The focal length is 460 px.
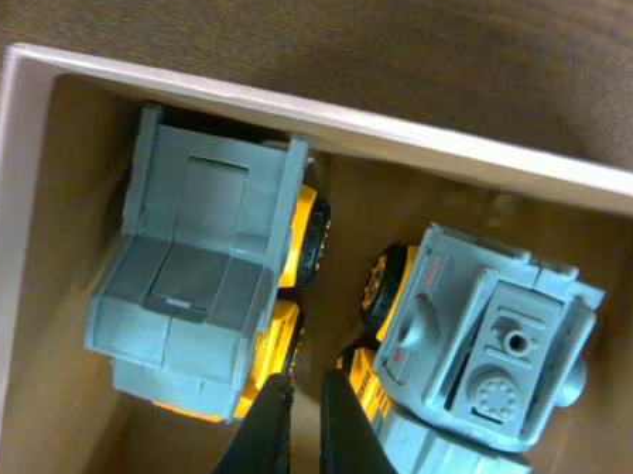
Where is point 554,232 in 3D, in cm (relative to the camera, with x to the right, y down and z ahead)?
(9.3, -0.2, 18.4)

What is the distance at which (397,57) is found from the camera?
0.181m

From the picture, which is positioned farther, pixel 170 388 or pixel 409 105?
pixel 409 105

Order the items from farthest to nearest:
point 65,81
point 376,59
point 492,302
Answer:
point 376,59, point 492,302, point 65,81

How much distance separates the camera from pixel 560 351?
0.120 m

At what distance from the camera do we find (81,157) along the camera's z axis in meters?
0.113

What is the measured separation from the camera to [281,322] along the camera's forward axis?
151mm

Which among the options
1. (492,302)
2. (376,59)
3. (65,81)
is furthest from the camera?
(376,59)

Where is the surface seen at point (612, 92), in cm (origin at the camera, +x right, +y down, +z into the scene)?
(11.3, -5.5, 17.9)

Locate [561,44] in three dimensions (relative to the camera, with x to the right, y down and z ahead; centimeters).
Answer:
(9.3, -7.4, 17.8)

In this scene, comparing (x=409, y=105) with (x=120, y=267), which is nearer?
(x=120, y=267)

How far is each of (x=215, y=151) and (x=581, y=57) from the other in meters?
0.147

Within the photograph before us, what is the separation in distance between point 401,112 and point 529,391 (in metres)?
0.112

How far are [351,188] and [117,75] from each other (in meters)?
0.111

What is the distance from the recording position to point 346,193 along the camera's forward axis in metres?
0.186

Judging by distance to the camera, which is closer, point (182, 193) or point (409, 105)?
point (182, 193)

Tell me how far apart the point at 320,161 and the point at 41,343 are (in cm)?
11.6

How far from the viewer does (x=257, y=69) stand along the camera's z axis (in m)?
0.185

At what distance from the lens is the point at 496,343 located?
120 millimetres

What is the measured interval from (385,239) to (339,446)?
5.01 inches

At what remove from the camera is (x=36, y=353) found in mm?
117

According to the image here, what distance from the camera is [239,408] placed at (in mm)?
138

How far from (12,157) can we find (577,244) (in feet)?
0.626
